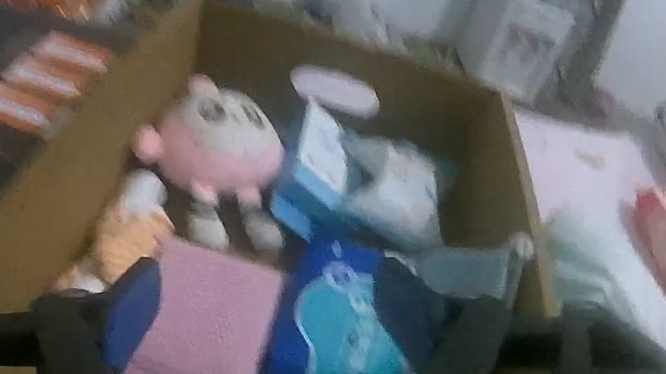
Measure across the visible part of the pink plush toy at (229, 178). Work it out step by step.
Real size ≈ 12.7 cm
Edges: (179, 103), (276, 249)
Apparent size = √((276 - 179)² + (249 - 103)²) = 175 px
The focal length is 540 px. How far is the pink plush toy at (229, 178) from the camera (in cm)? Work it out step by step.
Distance from the camera = focal length · real size / apparent size = 540 · 12.7 / 175 = 39.2 cm
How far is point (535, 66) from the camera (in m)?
1.693
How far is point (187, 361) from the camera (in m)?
0.283
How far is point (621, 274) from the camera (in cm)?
28.6
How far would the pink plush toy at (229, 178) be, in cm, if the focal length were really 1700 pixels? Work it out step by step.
Distance from the camera = focal length · real size / apparent size = 1700 · 12.7 / 175 = 123.4 cm
